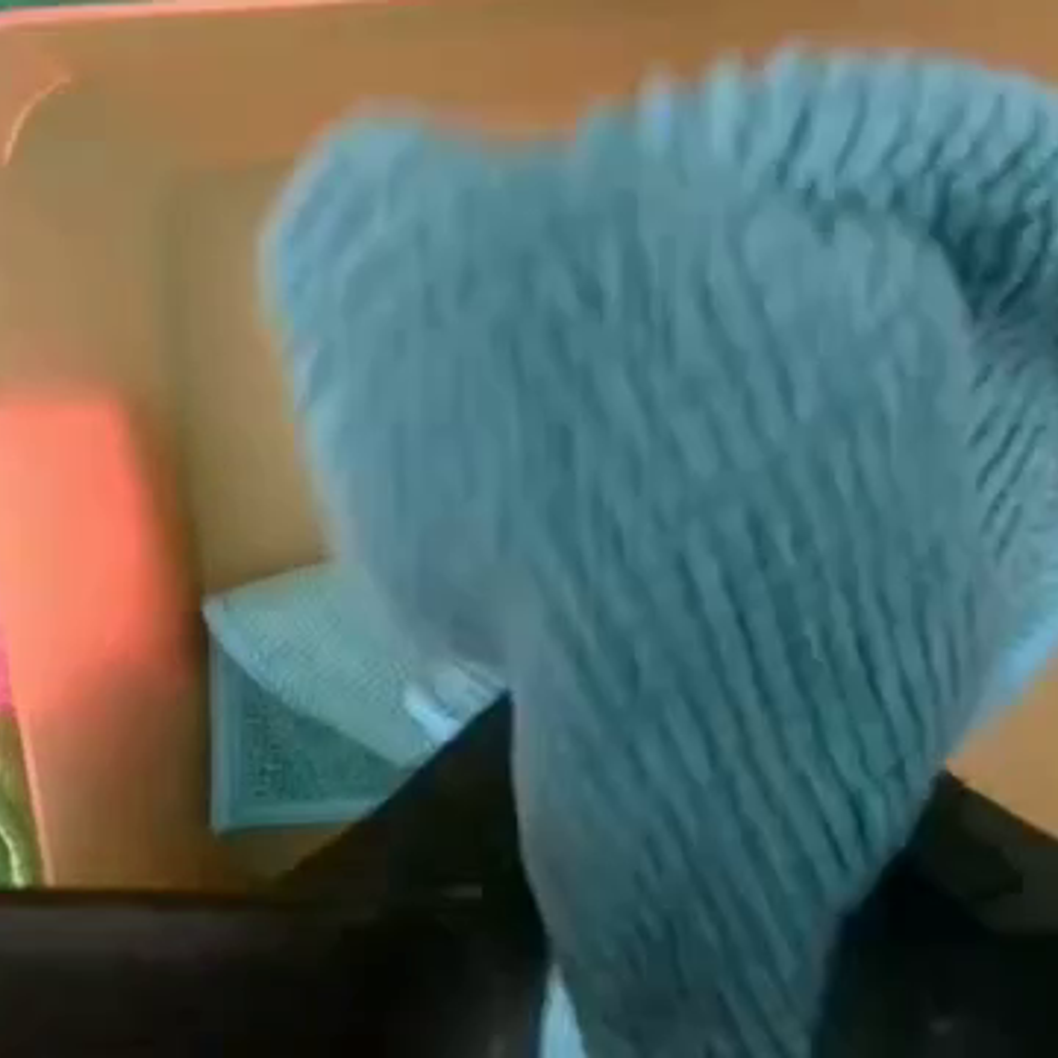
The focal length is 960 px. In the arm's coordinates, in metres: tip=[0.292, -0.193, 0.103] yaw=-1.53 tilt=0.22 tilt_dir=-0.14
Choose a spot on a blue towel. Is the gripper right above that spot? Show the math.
Blue towel: pixel (768, 504)
Where the gripper would land: (625, 704)
Offset right in the image: about 0.006 m
Offset up in the image: about 0.027 m
Image right, in the arm's axes = (cos(yaw), sin(yaw)) = (cos(-1.53), sin(-1.53)) = (0.041, -0.999)
Image up, in the arm's axes = (-sin(yaw), cos(yaw)) = (0.999, 0.041)
Move = offset right * image right + offset up * image up = 0.006 * (0.041, -0.999) + 0.027 * (0.999, 0.041) = (0.027, -0.005) m
Goal = tip + move = (0.292, -0.193) + (0.027, -0.005) = (0.319, -0.198) m
Length of the move = sqrt(0.027^2 + (-0.005)^2) = 0.027 m
Lined up (within 0.02 m)? 0.027 >= 0.02, so no
